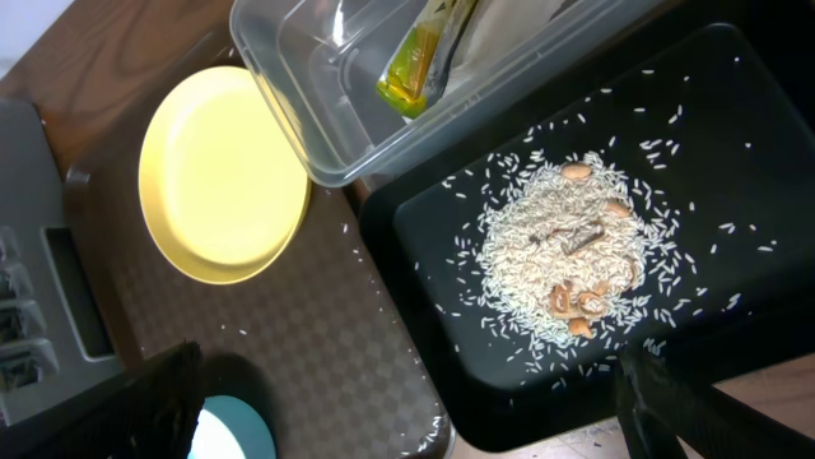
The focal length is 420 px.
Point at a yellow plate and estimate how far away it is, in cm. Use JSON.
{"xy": [224, 182], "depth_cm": 37.1}
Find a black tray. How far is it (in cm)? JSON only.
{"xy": [748, 185], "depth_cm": 23.6}
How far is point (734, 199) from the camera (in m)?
0.24
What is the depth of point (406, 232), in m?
0.31
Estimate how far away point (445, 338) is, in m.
0.30
